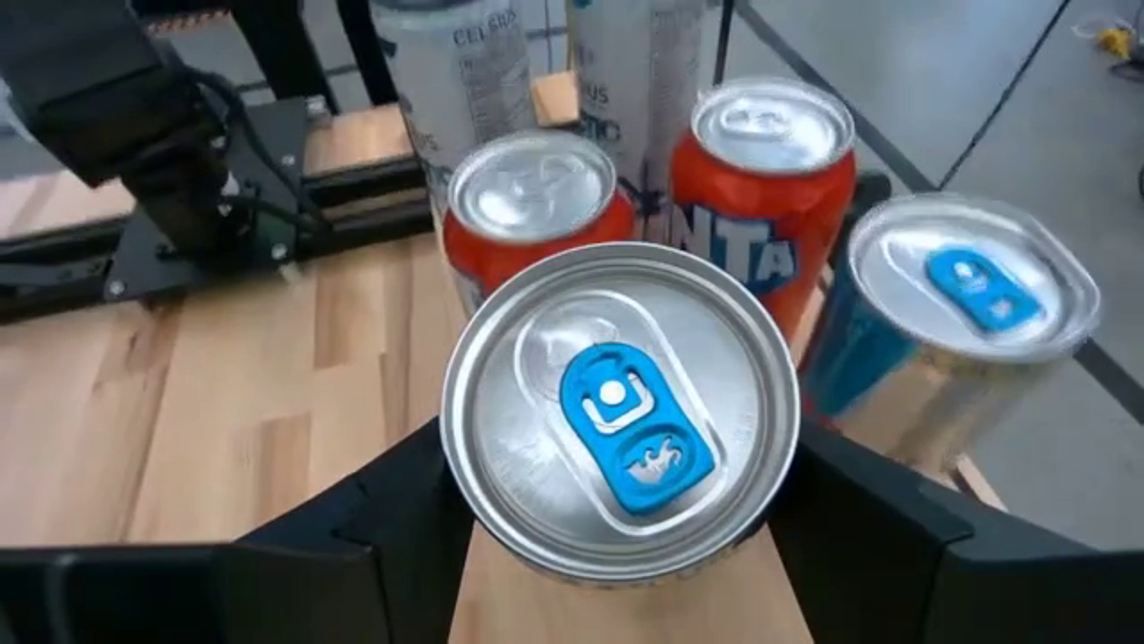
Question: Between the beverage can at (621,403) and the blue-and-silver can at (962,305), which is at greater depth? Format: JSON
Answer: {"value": "blue-and-silver can"}

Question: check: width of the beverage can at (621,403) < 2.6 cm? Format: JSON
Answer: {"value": false}

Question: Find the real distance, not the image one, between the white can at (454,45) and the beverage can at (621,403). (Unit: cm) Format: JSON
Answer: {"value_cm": 17.1}

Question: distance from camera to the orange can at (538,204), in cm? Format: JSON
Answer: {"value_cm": 18.0}

